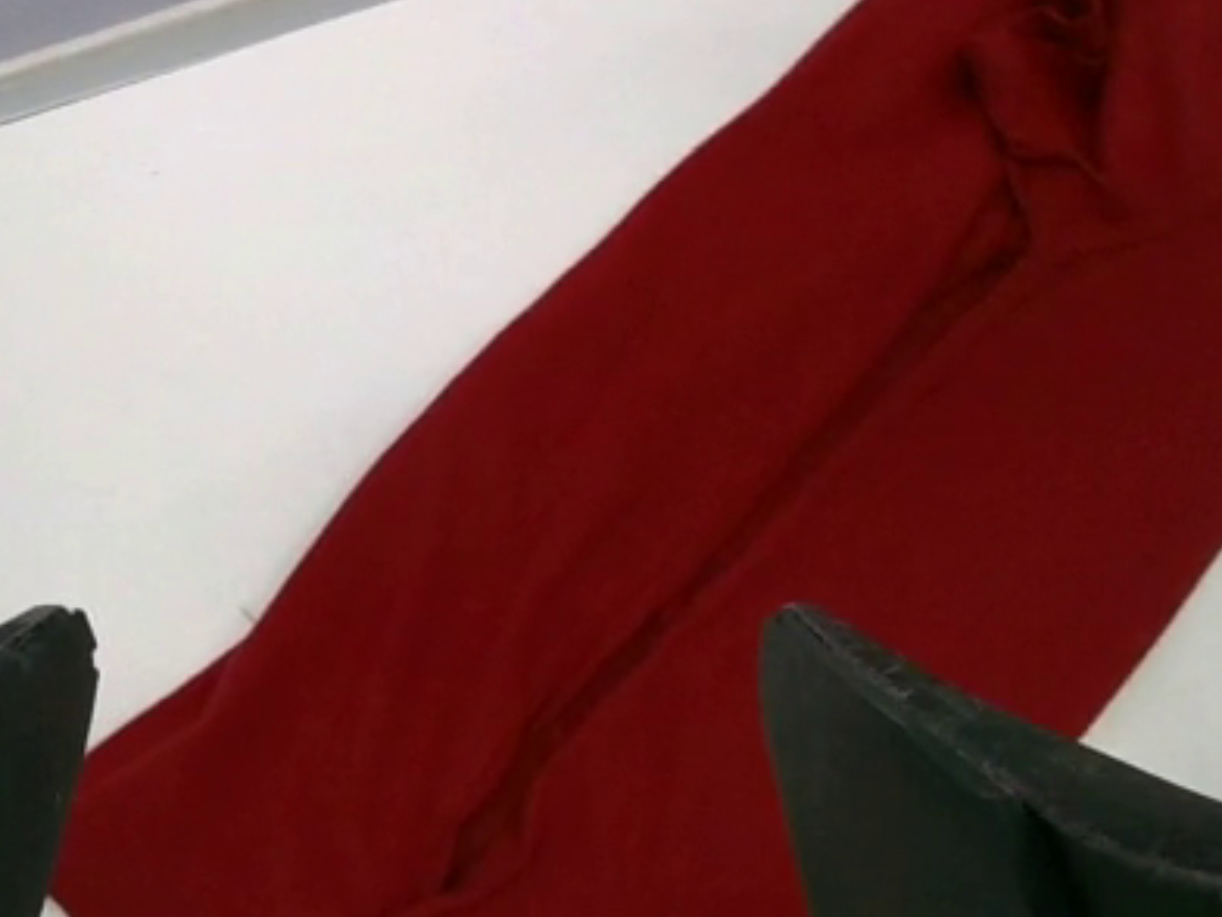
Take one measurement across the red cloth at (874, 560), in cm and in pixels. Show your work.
Physical size ≈ 22.4 cm
Edges: (575, 271), (1041, 722)
Size in the image = √((1041 − 575)² + (722 − 271)²) = 649 px
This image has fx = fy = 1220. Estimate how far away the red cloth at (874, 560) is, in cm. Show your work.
Distance from the camera = focal length × physical size ÷ size in the image = 1220 × 22.4 ÷ 649 = 42.1 cm
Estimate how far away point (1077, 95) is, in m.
0.473
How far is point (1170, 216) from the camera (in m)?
0.457
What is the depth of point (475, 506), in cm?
42.8
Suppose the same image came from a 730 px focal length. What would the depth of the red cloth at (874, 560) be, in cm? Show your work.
Distance from the camera = focal length × physical size ÷ size in the image = 730 × 22.4 ÷ 649 = 25.2 cm
